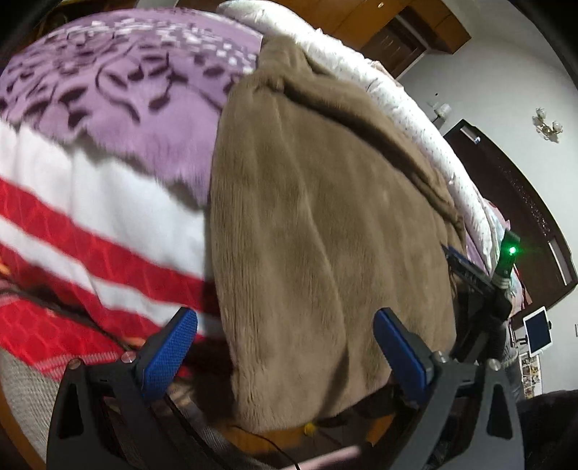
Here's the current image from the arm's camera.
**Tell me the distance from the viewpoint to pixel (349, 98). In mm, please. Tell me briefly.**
Pixel (349, 98) sits 206 millimetres from the camera.

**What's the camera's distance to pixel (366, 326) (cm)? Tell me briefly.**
The distance from the camera to pixel (366, 326) is 12.4 centimetres.

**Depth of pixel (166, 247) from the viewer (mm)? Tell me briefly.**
Relative to the camera, pixel (166, 247) sits at a depth of 92 millimetres.

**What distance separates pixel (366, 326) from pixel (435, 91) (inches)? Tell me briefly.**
The distance of pixel (366, 326) from pixel (435, 91) is about 120.7 inches.

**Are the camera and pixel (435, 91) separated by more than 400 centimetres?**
no

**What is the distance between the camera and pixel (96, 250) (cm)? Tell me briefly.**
Relative to the camera, pixel (96, 250) sits at a depth of 7.4 centimetres.

